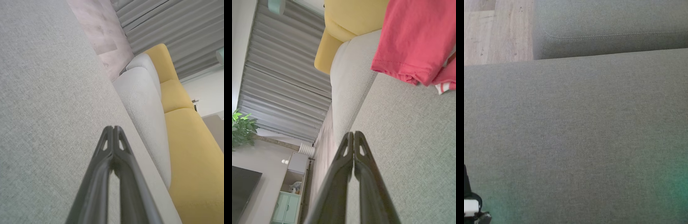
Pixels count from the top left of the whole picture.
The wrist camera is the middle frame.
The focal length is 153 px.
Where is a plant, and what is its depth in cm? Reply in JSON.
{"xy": [237, 129], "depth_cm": 291.1}
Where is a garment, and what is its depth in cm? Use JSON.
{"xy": [423, 40], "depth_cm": 18.0}
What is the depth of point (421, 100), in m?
0.19
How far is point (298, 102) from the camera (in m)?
3.75
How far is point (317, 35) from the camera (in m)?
3.16
